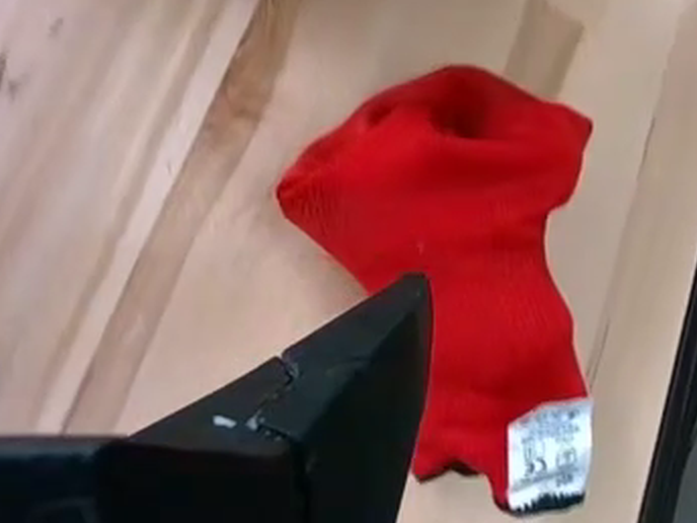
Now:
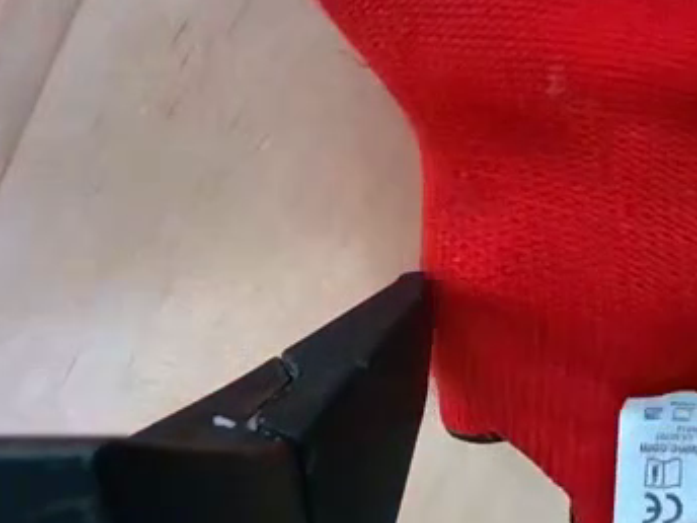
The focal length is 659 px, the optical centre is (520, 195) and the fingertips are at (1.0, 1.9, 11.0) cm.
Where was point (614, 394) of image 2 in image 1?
[503, 419]
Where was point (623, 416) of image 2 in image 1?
[509, 430]
